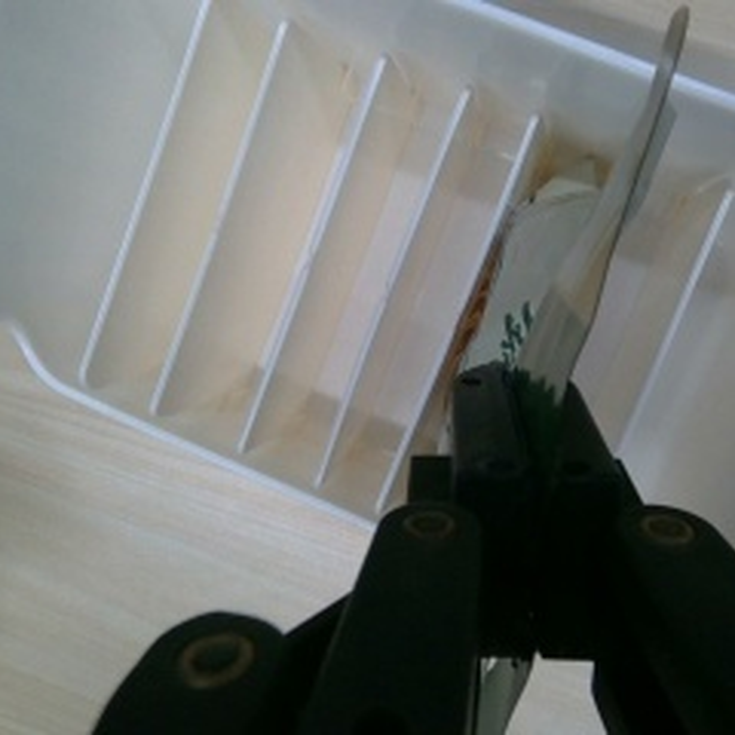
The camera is 25.1 cm above the table.
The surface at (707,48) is 0.0 cm above the table.
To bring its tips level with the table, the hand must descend 14.0 cm.
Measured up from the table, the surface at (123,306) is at 5.5 cm.
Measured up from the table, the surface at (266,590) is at 0.0 cm.
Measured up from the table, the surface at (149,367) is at 3.5 cm.
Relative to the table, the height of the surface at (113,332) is 5.5 cm.
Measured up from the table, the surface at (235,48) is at 4.8 cm.
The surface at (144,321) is 4.5 cm above the table.
